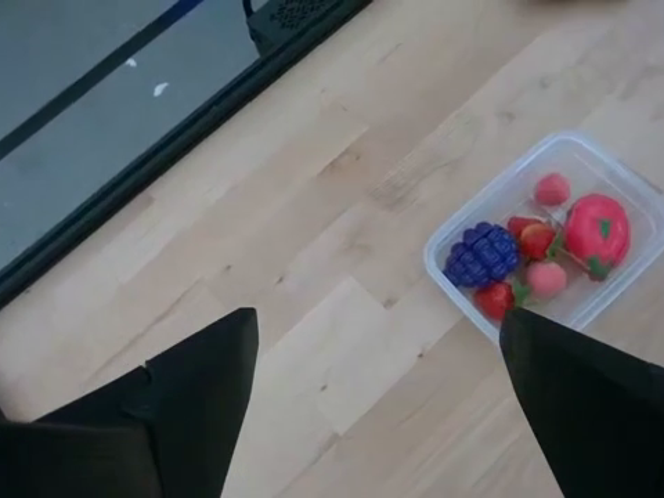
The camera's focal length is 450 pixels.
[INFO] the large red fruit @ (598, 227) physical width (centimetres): 5.4
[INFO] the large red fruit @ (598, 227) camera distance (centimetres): 34.0
